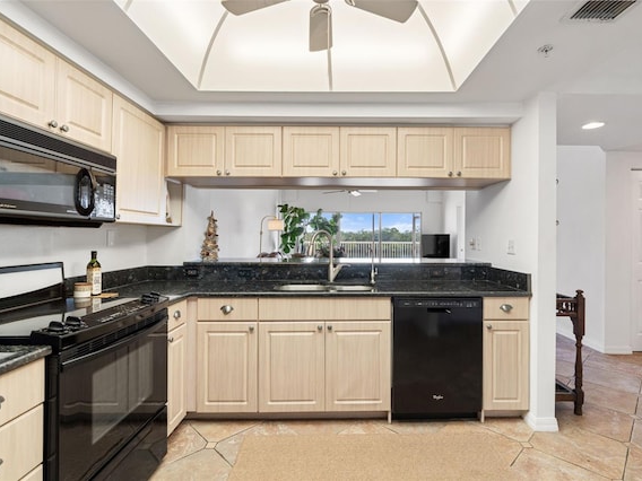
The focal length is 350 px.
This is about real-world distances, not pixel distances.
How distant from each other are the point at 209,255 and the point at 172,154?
3.07ft

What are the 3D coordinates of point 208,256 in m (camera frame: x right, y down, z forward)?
(-1.01, 0.15, 3.18)

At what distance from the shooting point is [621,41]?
173 centimetres

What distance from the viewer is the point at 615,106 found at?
2486 mm

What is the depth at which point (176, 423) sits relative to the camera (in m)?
2.28

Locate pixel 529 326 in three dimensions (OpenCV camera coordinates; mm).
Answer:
(1463, 606, 2374)

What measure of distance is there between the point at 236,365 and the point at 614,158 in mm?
4500

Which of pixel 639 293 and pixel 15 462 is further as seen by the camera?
pixel 639 293

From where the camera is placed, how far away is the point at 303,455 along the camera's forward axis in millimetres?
2077

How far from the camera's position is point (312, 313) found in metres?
2.39

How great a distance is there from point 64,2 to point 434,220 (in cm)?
815

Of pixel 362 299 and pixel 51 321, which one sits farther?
pixel 362 299

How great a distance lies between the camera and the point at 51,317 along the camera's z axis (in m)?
1.63

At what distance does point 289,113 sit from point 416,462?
242cm

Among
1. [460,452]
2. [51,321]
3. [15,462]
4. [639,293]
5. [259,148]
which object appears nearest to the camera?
[15,462]

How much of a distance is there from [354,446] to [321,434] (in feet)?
0.82

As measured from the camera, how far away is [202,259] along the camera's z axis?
124 inches

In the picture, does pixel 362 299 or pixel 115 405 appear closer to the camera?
pixel 115 405

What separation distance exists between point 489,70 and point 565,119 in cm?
118

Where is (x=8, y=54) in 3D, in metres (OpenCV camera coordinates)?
(-1.32, -0.79, 1.54)

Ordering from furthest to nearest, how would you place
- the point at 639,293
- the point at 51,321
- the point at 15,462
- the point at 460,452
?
the point at 639,293 > the point at 460,452 > the point at 51,321 > the point at 15,462

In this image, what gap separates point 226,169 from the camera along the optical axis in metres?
2.70

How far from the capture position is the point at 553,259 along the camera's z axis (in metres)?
2.30
